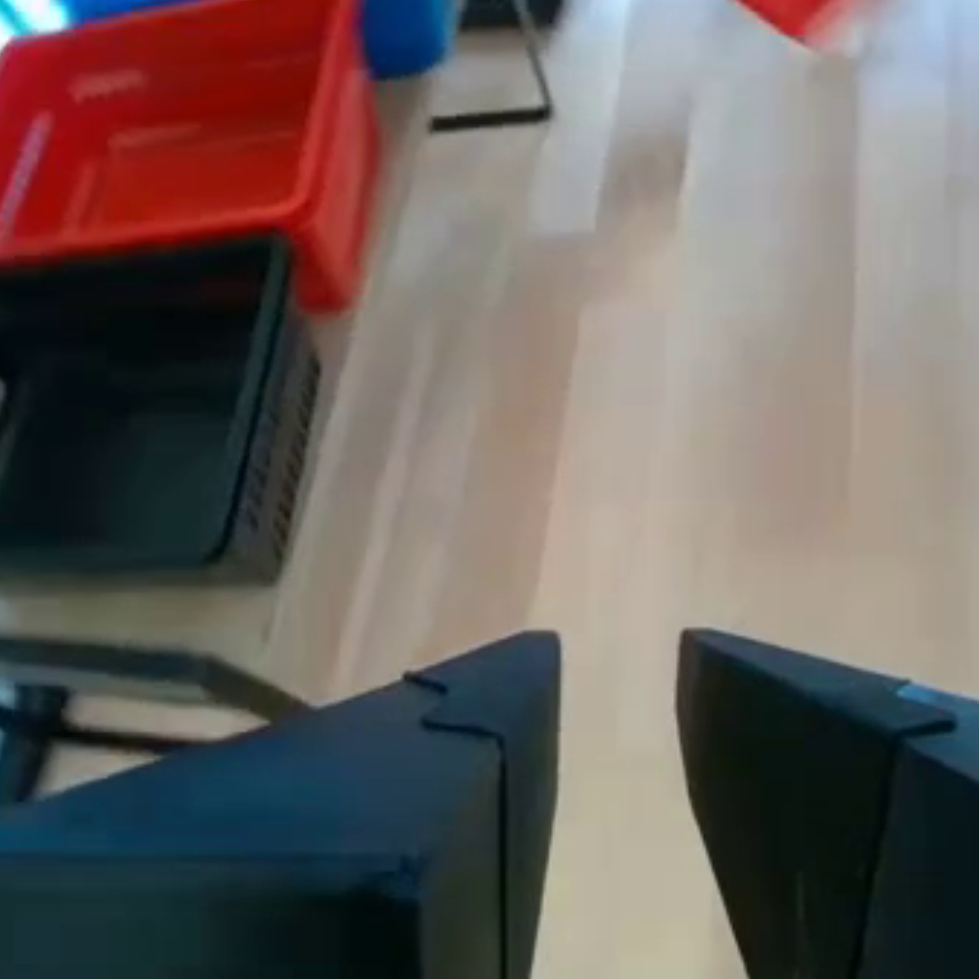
the blue basket at (419, 45) lateral displacement from the jaws - Left 0.060 meters.
fingers to the black basket at (76, 428) forward along the gripper's axis - 0.247 meters.
delta to the red basket at (172, 123) (gripper frame) - Left 0.170 meters, up 0.080 meters and forward 0.348 meters.
gripper-frame vertical shift to the blue basket at (419, 45) - Up 0.111 meters.
the black basket at (76, 428) L/R of the fingertips - Left.
